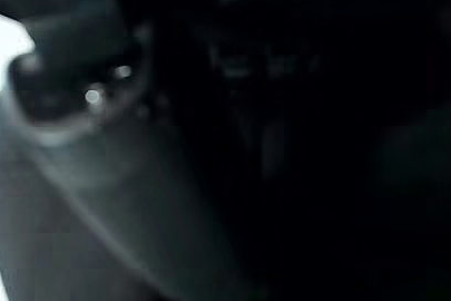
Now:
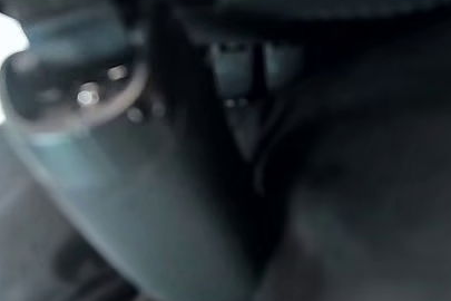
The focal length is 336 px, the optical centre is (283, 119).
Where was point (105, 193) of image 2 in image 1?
moved
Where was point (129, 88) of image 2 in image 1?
moved
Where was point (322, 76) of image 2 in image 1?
moved
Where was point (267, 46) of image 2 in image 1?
moved
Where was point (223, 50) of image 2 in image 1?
moved
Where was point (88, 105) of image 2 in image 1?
moved
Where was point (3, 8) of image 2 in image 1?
on the gripper
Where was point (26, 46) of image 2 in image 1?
on the gripper
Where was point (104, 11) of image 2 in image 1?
on the gripper
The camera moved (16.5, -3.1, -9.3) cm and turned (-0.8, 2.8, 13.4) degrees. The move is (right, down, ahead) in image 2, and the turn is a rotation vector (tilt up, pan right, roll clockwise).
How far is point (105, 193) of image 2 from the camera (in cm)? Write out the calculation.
In image 1: it moved, so can't triangulate
Depth by eye ≈ 7.7 cm
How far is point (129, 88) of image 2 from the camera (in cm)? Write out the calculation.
In image 1: it moved, so can't triangulate
Depth by eye ≈ 6.8 cm
